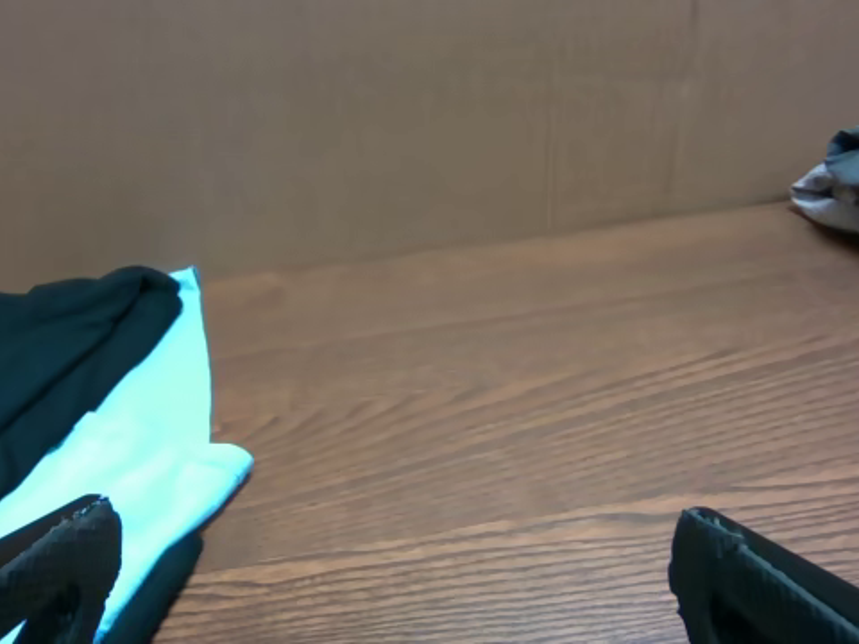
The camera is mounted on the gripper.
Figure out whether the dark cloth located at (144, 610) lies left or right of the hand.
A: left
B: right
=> A
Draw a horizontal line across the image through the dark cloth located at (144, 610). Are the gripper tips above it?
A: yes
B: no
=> A
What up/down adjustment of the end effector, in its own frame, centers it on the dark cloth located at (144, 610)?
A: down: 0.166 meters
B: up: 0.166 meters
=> A
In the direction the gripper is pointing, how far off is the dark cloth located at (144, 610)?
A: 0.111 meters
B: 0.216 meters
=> A
